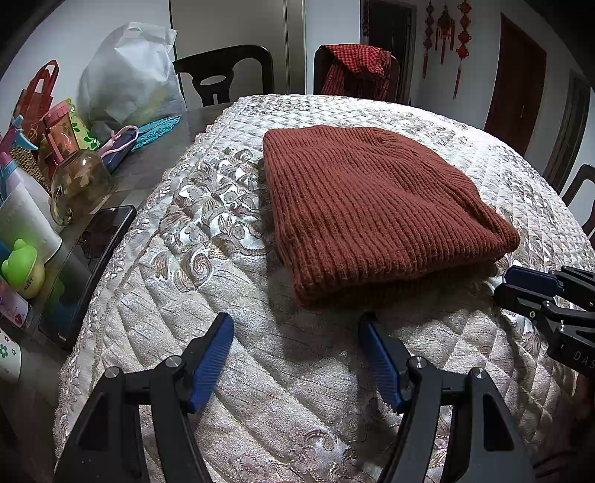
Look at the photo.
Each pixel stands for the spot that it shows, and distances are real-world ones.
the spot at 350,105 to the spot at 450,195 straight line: 40.7 centimeters
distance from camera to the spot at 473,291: 12.8 centimeters
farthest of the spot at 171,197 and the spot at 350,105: the spot at 350,105
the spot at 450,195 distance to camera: 13.9 centimeters
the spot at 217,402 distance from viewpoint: 9.4 centimeters
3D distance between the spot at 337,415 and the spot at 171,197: 23.1 centimeters
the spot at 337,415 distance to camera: 9.0 centimeters
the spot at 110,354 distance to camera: 10.3 centimeters
